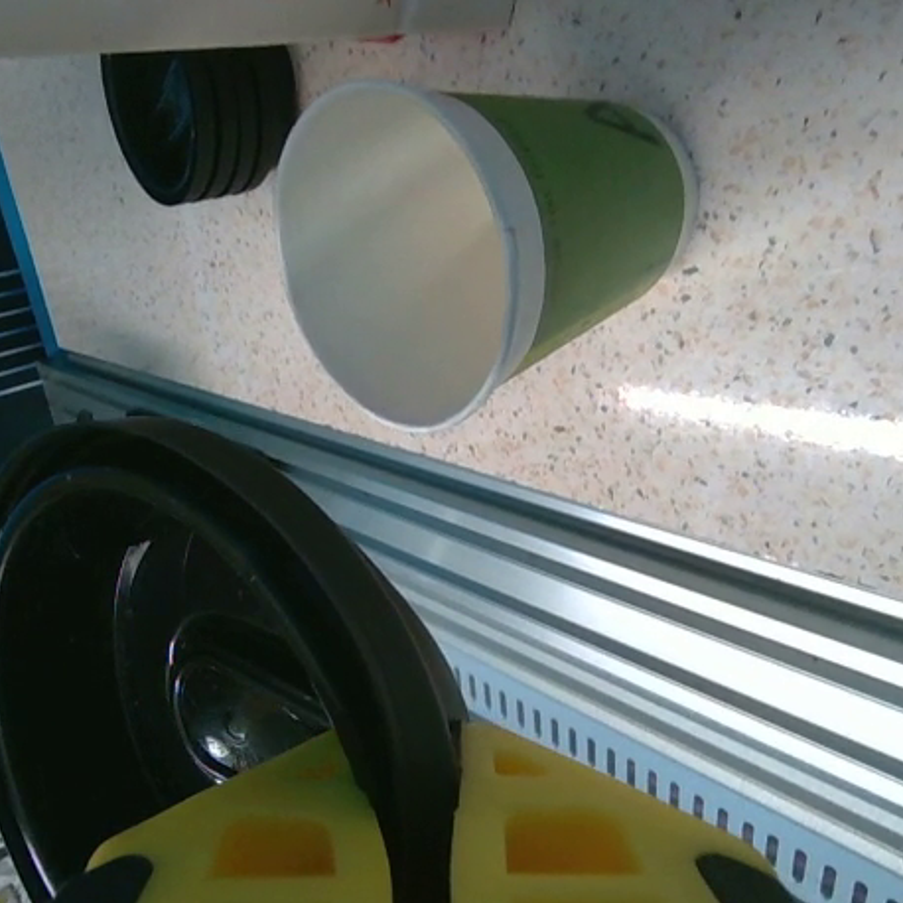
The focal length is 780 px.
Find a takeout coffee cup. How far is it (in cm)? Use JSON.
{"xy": [584, 196], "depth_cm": 19.0}
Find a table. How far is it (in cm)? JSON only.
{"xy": [880, 237], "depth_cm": 20.9}
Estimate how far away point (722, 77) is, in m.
0.223
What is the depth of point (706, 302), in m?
0.252
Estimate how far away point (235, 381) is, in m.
0.498
